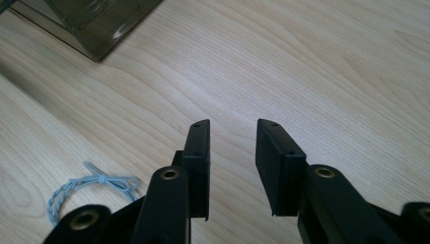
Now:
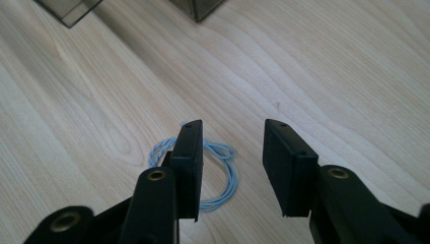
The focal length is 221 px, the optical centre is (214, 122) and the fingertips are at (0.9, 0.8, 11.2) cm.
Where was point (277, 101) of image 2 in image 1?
[178, 124]
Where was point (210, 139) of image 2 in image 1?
[115, 173]
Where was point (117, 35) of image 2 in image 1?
[17, 85]
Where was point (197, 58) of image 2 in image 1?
[99, 96]
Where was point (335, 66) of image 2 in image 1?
[230, 82]
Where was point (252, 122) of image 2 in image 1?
[156, 149]
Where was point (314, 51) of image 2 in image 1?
[211, 72]
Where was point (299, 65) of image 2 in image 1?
[197, 87]
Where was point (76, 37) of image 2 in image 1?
out of view
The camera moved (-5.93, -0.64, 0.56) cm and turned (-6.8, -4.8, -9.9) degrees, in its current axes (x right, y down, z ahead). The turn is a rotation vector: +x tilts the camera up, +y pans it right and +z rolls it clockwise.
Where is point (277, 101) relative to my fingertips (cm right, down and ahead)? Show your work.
Same point in image 1: (178, 124)
Lens distortion: small
Corrected for the turn = (178, 124) rotated by (6.8, 4.8, 9.9) degrees = (199, 93)
Shift in x = 199 - 277 = -78 px
Pixels from centre = 199 - 214 = -15 px
Depth = (focal length · move right - pixels from centre · move ahead) / shift = (221 · (-5.93) - (-15) · 0.56) / (-78) = (-1310.53 - (-8.4)) / (-78) = -1302.13 / (-78) = 16.7 cm
Right of the camera = (x - centre x) · depth / focal length = (277 - 214) · 16.7 / 221 = 4.8 cm
Down from the camera = (y - centre y) · depth / focal length = (101 - 122) · 16.7 / 221 = -1.6 cm
Offset = (right, down, depth) - fingertips = (4.8, -1.6, 16.7) - (0.9, 0.8, 11.2) = (3.9, -2.4, 5.5) cm
Would the fingertips close on that exact spot? no
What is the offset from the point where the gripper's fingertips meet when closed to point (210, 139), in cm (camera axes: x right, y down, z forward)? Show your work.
Same point in image 1: (115, 173)
Lens distortion: small
Corrected for the turn = (115, 173) rotated by (6.8, 4.8, 9.9) degrees = (133, 130)
Shift in x = 133 - 210 = -77 px
Pixels from centre = 133 - 214 = -81 px
Depth = (focal length · move right - pixels from centre · move ahead) / shift = (221 · (-5.93) - (-81) · 0.56) / (-77) = (-1310.53 - (-45.36)) / (-77) = -1265.17 / (-77) = 16.4 cm
Right of the camera = (x - centre x) · depth / focal length = (210 - 214) · 16.4 / 221 = -0.3 cm
Down from the camera = (y - centre y) · depth / focal length = (139 - 122) · 16.4 / 221 = 1.3 cm
Offset = (right, down, depth) - fingertips = (-0.3, 1.3, 16.4) - (0.9, 0.8, 11.2) = (-1.2, 0.5, 5.2) cm
Would the fingertips close on that exact spot? no
